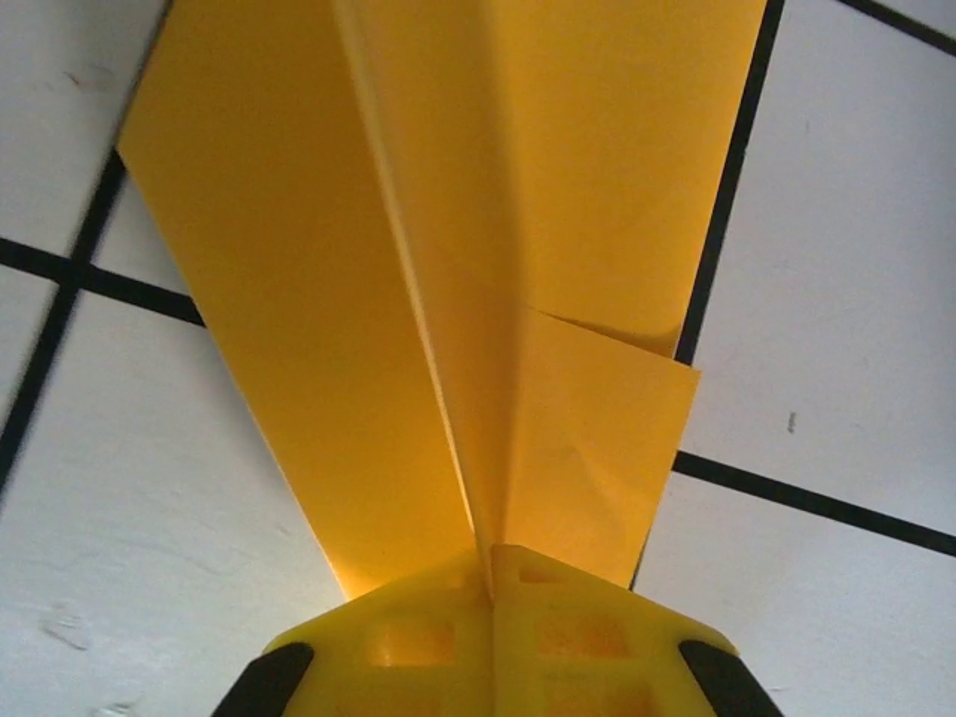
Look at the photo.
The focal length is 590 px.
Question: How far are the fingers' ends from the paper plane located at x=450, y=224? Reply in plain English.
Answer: About 0.058 metres straight-line.

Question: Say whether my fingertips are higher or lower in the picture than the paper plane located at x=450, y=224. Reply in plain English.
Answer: In the picture, the fingertips appear lower than the paper plane located at x=450, y=224.

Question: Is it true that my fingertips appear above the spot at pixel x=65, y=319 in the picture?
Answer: No.

